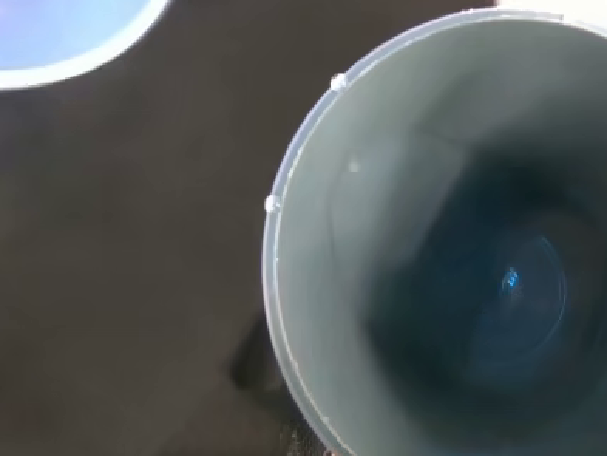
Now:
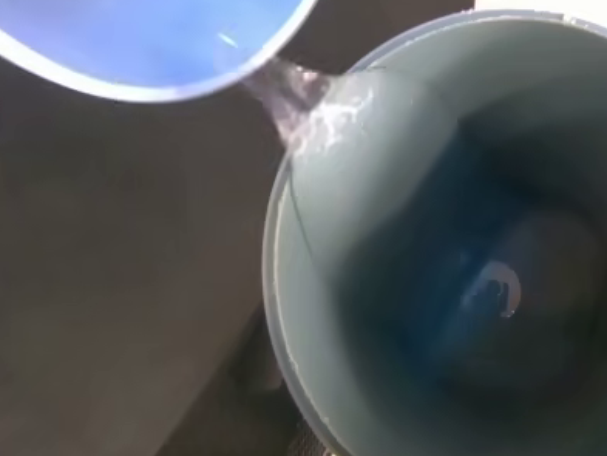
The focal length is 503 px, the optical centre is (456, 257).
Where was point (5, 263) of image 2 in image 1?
[32, 304]
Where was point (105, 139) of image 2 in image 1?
[112, 182]
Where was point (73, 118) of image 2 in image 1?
[76, 164]
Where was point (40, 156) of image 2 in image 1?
[50, 202]
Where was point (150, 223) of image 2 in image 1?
[172, 262]
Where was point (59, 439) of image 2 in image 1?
out of view
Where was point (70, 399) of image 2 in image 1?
[119, 437]
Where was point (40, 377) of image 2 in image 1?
[85, 415]
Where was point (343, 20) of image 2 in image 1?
[346, 51]
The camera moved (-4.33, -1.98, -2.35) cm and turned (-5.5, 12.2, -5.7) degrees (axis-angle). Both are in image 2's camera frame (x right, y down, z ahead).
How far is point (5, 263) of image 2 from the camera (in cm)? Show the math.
Same point in image 1: (32, 304)
Lens distortion: too large to triangulate
Depth: about 18.4 cm
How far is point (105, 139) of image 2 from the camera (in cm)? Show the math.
Same point in image 1: (112, 182)
Lens distortion: small
Corrected for the turn = (112, 182) rotated by (5.5, -12.2, 5.7) degrees = (-73, 63)
Shift in x = -73 - 105 = -178 px
Pixels from centre = -73 - 456 = -529 px
Depth = (focal length * move right - pixels from centre * move ahead) / shift = (503 * (-4.33) - (-529) * (-2.35)) / (-178) = (-2177.99 - 1243.15) / (-178) = -3421.14 / (-178) = 19.2 cm
